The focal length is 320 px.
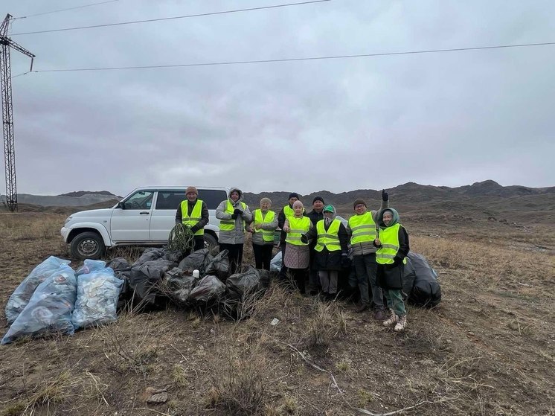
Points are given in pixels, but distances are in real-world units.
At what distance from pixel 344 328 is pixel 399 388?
1.03 metres

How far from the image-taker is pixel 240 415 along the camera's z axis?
229 cm

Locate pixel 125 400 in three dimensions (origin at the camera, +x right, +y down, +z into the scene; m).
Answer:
(-1.18, 1.49, 2.46)

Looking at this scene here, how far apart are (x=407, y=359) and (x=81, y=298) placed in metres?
3.77

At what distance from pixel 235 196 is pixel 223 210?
1.06 ft

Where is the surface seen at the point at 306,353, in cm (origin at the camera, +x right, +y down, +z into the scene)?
(29, 149, 325)

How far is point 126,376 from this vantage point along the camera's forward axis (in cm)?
274

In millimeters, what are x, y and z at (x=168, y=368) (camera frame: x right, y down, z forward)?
(-1005, 1475, 2920)

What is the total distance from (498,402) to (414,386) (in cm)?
63

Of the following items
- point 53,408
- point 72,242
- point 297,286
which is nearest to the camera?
point 53,408

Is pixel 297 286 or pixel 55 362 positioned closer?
pixel 55 362

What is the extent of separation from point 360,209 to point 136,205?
520 cm

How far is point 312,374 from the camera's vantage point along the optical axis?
9.55 feet

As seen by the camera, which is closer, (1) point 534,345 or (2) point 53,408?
(2) point 53,408

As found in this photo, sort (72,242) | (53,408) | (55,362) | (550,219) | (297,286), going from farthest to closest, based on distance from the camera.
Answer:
(550,219), (72,242), (297,286), (55,362), (53,408)

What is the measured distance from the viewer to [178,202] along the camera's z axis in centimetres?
746

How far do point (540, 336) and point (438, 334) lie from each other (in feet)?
4.64

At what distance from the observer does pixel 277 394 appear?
2.55 m

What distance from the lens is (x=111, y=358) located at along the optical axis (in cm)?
295

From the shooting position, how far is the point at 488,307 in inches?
199

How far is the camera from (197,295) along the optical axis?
398 centimetres

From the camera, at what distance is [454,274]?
24.8ft

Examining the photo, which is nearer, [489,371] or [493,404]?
[493,404]
